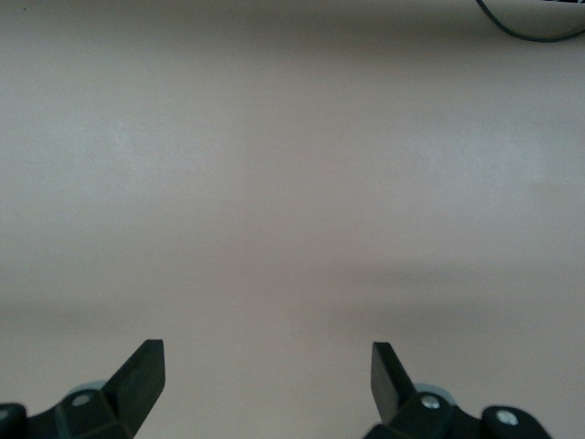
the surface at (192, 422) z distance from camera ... 22.6 in
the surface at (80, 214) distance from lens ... 21.2 in
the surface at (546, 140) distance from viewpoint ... 22.3 in
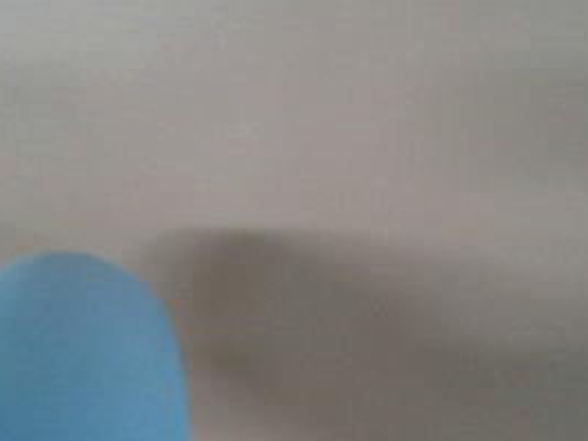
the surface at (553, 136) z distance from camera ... 9.3 in
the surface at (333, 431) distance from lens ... 10.6 in
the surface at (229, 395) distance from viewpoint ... 10.7 in
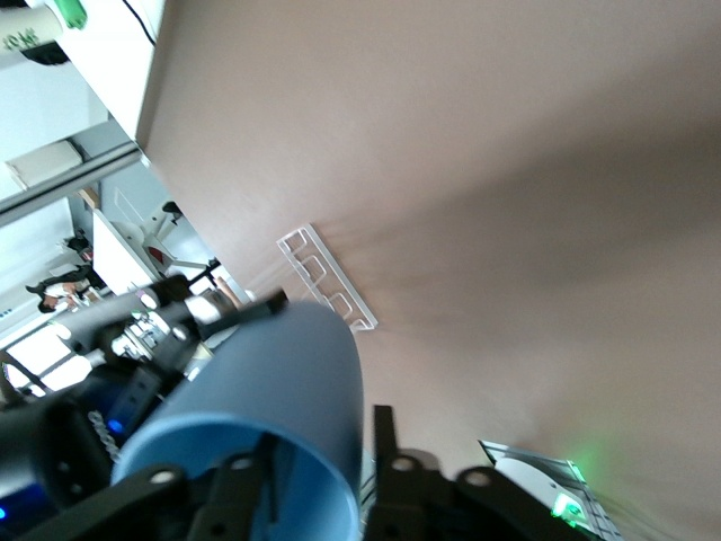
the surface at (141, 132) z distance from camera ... 42.7 in
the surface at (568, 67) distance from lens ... 14.2 in
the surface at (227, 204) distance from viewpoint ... 39.3 in
